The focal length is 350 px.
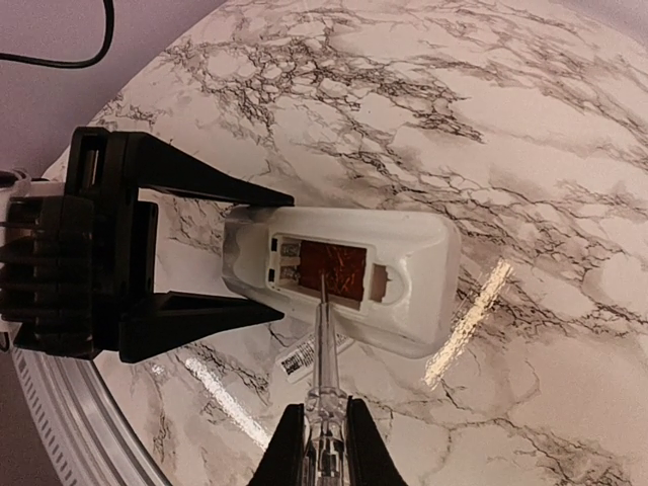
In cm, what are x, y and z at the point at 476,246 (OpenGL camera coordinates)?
(11.5, -0.4, -23.4)

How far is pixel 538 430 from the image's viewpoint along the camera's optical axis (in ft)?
0.556

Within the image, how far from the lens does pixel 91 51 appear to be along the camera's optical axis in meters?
0.472

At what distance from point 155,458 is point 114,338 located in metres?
0.165

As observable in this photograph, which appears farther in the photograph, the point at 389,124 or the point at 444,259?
the point at 389,124

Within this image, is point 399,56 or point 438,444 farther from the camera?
point 399,56

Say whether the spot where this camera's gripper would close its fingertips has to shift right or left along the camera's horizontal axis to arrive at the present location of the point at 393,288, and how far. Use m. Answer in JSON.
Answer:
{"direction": "right", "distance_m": 0.022}

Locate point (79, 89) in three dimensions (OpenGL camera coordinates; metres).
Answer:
(-0.426, 0.272, -0.488)

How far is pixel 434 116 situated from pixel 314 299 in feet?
0.773

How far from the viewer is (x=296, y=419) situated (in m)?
0.080

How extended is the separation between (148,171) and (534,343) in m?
0.242

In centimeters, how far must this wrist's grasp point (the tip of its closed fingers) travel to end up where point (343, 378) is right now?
13.5

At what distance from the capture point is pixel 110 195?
0.401 feet

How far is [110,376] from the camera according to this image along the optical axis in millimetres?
268

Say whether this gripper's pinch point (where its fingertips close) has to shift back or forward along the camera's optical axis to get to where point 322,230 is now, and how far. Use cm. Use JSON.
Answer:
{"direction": "forward", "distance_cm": 3.8}

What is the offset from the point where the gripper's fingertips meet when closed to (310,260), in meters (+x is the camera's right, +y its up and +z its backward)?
(-0.005, 0.043, -0.052)

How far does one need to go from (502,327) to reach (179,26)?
0.727 m

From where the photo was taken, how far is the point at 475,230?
0.787 ft

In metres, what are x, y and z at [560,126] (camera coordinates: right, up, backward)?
(0.223, 0.105, -0.254)

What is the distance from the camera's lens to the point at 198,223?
313mm

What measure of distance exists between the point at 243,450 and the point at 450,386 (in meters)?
0.149

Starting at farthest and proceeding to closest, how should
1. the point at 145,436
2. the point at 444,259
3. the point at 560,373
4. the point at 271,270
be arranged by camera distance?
1. the point at 145,436
2. the point at 560,373
3. the point at 271,270
4. the point at 444,259

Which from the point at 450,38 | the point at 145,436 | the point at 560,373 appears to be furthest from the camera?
the point at 450,38

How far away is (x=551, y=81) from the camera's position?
0.910 feet

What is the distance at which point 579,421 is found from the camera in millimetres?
162

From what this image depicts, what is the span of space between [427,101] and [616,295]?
9.28 inches

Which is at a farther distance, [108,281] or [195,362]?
[195,362]
